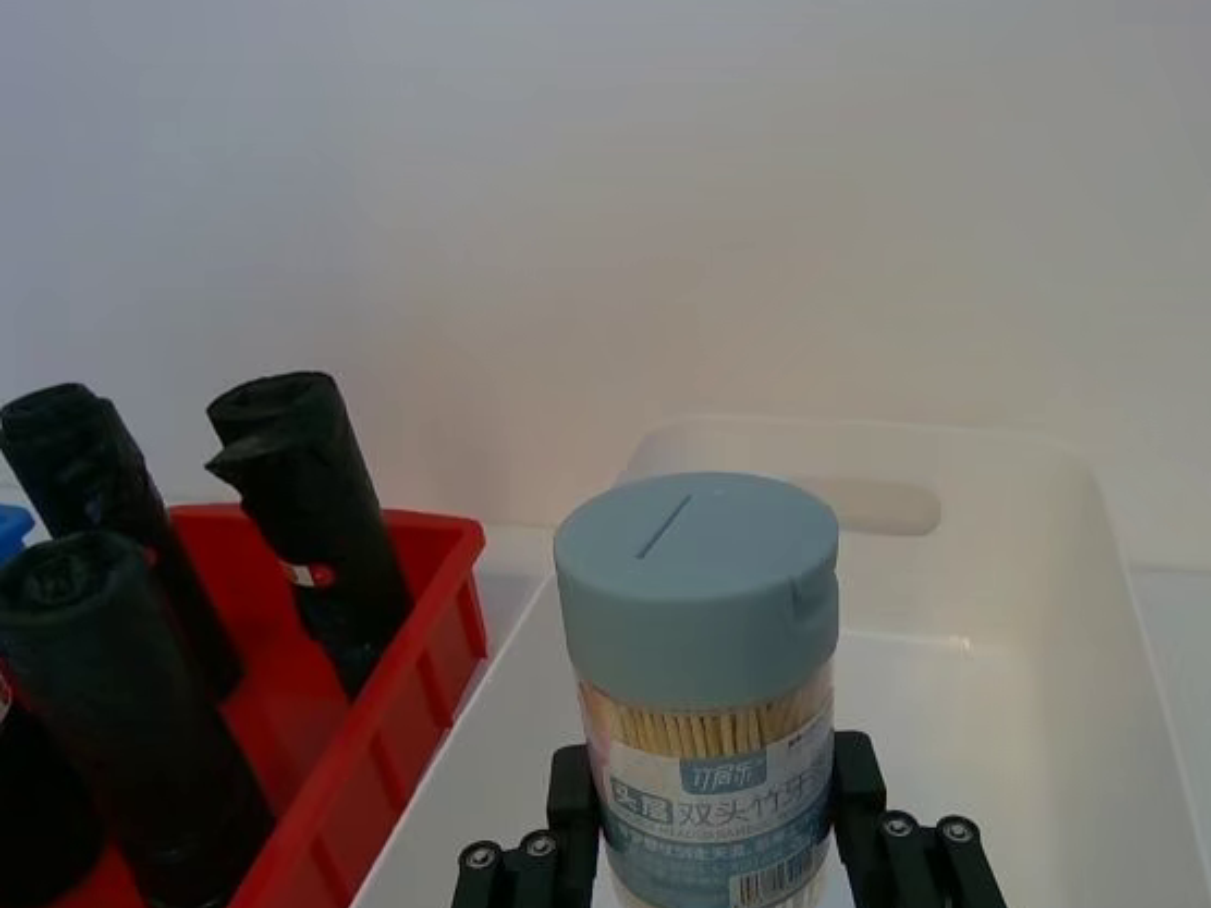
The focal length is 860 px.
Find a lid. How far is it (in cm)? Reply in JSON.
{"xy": [693, 575], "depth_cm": 12.3}
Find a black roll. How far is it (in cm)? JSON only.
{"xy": [99, 667], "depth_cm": 23.5}
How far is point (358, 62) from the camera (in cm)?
39.5
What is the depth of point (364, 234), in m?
0.443
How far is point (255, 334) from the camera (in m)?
0.489
